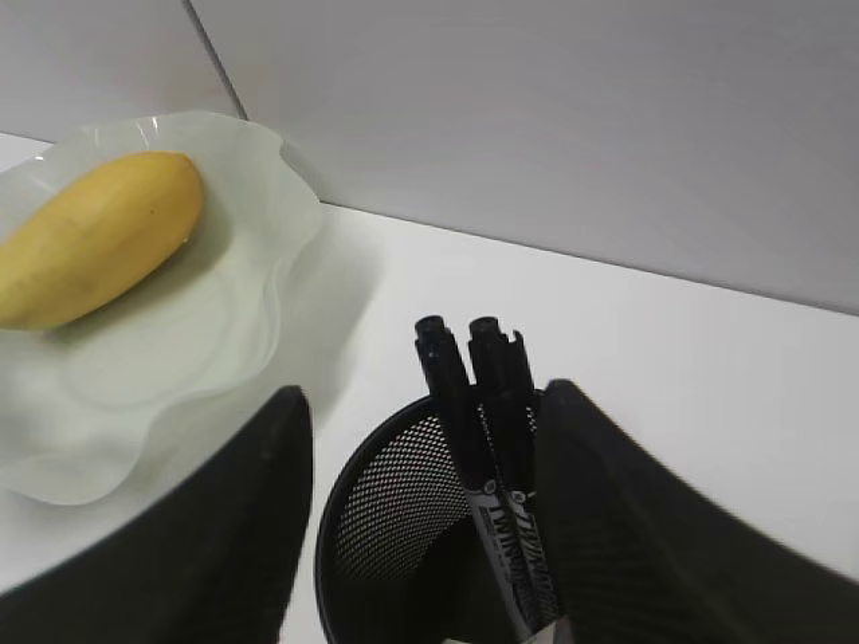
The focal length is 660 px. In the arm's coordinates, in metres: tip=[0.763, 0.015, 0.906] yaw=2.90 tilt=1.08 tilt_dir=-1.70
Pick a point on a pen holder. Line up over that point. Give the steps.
Pen holder: at (404, 576)
Where the gripper would land: (499, 598)
Offset right in the picture ≈ -0.028 m
Offset up in the picture ≈ 0.003 m
Picture right, in the arm's axes = (cos(yaw), sin(yaw)) = (cos(2.90), sin(2.90)) = (-0.971, 0.239)
Picture up, in the arm's axes = (-sin(yaw), cos(yaw)) = (-0.239, -0.971)
Move = offset right × picture right + offset up × picture up = -0.028 × (-0.971, 0.239) + 0.003 × (-0.239, -0.971) = (0.026, -0.010) m
Target = tip + move = (0.763, 0.015) + (0.026, -0.010) = (0.789, 0.005) m
Length of the move = √(0.026² + (-0.010)²) = 0.028 m
Lined up before moving (within 0.02 m)? 0.028 ≥ 0.02, so no
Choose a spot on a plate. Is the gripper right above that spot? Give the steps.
Plate: at (94, 388)
Where the gripper would land: (499, 598)
Offset right in the picture ≈ -0.191 m
Offset up in the picture ≈ 0.111 m
Picture right, in the arm's axes = (cos(yaw), sin(yaw)) = (cos(2.90), sin(2.90)) = (-0.971, 0.239)
Picture up, in the arm's axes = (-sin(yaw), cos(yaw)) = (-0.239, -0.971)
Move = offset right × picture right + offset up × picture up = -0.191 × (-0.971, 0.239) + 0.111 × (-0.239, -0.971) = (0.159, -0.153) m
Target = tip + move = (0.763, 0.015) + (0.159, -0.153) = (0.922, -0.138) m
Length of the move = √(0.159² + (-0.153)²) = 0.221 m
Lined up (within 0.02 m)? 0.221 ≥ 0.02, so no
